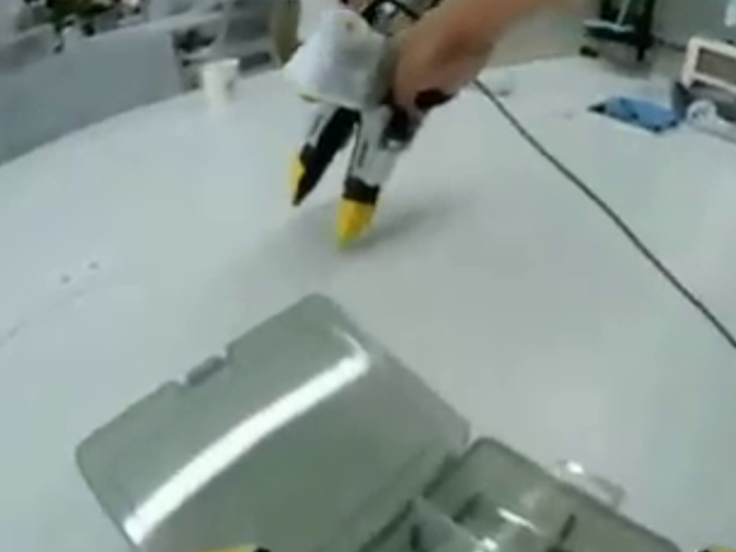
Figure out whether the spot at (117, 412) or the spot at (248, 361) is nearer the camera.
spot at (248, 361)
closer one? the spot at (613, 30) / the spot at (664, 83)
spot at (664, 83)
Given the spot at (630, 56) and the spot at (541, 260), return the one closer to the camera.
spot at (541, 260)
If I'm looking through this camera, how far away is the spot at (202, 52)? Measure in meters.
2.57
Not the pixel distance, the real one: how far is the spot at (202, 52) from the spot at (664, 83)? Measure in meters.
2.30
